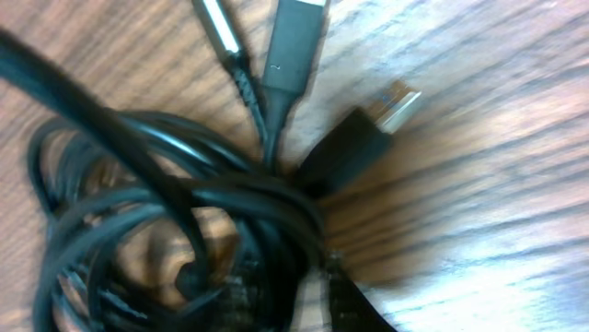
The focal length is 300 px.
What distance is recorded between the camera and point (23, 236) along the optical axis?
13.4cm

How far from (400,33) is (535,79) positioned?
3.7 centimetres

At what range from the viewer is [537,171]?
0.268ft

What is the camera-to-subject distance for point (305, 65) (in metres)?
0.088

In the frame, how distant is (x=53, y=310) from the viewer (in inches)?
4.79

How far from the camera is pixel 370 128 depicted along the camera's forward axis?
82 mm

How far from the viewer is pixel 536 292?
0.087 meters

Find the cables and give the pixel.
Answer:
(184, 212)

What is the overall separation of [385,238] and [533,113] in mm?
53

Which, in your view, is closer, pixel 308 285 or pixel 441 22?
pixel 441 22

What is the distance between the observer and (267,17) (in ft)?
0.303

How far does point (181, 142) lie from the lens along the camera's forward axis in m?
0.091

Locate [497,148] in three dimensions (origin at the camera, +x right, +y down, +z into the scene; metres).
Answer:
(0.057, -0.005, 0.083)

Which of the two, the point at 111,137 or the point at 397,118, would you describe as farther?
the point at 397,118

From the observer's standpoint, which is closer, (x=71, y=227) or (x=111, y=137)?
(x=111, y=137)

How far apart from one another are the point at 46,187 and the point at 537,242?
17.4cm

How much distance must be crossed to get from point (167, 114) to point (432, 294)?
10.6 cm

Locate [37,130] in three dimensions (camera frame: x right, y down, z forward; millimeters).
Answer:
(-103, -14, 118)
